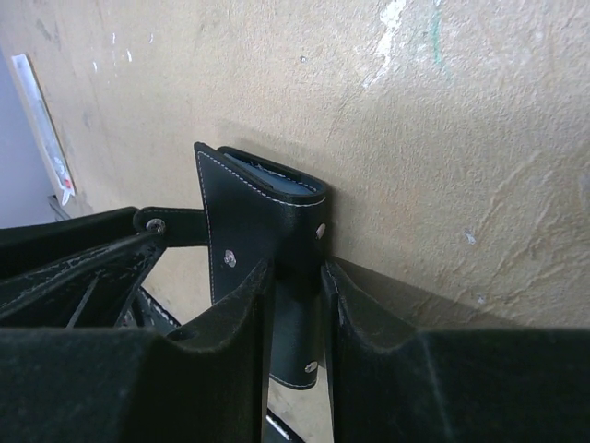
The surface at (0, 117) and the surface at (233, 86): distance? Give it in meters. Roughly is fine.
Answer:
Approx. 0.63 m.
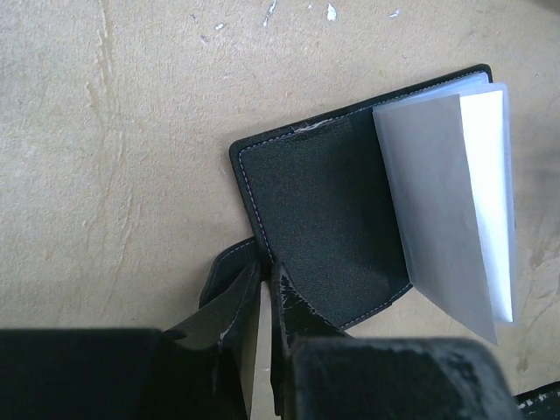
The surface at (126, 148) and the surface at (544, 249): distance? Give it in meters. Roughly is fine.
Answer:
Approx. 0.28 m.
